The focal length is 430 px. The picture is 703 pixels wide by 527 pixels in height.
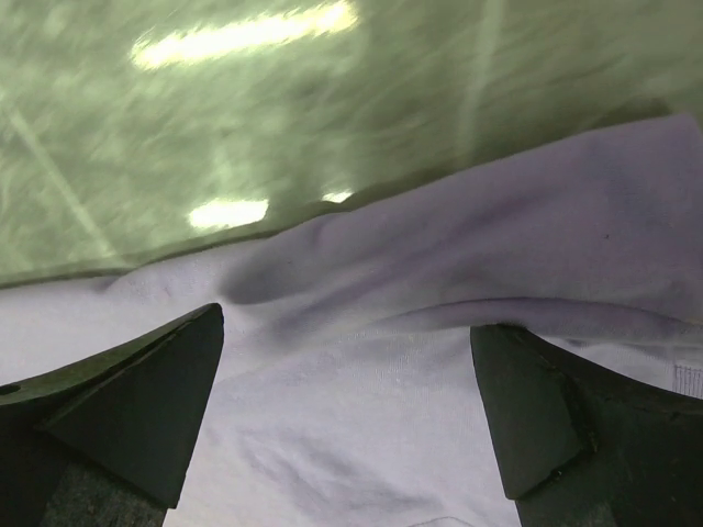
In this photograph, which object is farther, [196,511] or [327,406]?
[196,511]

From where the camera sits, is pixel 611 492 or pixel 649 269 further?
pixel 649 269

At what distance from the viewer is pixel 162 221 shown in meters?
0.154

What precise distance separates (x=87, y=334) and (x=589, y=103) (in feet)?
0.687

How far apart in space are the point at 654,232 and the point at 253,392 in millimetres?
158

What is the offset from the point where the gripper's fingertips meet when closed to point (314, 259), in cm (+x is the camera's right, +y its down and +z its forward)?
(-1.0, -1.9, -0.4)

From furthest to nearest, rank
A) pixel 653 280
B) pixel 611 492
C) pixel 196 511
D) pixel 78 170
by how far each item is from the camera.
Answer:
pixel 196 511, pixel 78 170, pixel 653 280, pixel 611 492

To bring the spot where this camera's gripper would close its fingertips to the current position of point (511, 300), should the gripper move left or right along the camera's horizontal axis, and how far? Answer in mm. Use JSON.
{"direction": "right", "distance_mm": 54}

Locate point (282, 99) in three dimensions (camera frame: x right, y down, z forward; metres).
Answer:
(-0.022, -0.047, 0.123)

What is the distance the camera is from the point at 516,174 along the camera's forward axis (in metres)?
0.118

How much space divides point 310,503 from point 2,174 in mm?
204

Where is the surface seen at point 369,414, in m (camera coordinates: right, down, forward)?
(0.004, 0.064, 0.180)

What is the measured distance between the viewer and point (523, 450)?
0.326 feet

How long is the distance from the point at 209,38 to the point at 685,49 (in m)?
0.120

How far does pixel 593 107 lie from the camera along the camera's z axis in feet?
0.363

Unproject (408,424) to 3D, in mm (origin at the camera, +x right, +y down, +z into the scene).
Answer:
(20, 68, 180)

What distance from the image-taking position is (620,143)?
4.32 inches

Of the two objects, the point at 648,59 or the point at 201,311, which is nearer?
the point at 648,59

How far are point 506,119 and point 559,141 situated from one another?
0.015m

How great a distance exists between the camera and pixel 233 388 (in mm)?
187

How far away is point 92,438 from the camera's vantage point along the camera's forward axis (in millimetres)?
78

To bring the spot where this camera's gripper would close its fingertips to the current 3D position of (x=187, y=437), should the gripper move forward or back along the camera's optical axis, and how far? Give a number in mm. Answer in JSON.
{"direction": "back", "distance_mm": 30}

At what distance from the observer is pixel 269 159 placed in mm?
134

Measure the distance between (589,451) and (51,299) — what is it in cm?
20.5

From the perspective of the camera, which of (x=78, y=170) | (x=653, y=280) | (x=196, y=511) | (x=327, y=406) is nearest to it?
(x=653, y=280)

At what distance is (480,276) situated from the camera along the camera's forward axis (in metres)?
0.136

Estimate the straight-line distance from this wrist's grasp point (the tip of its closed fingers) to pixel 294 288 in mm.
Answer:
20
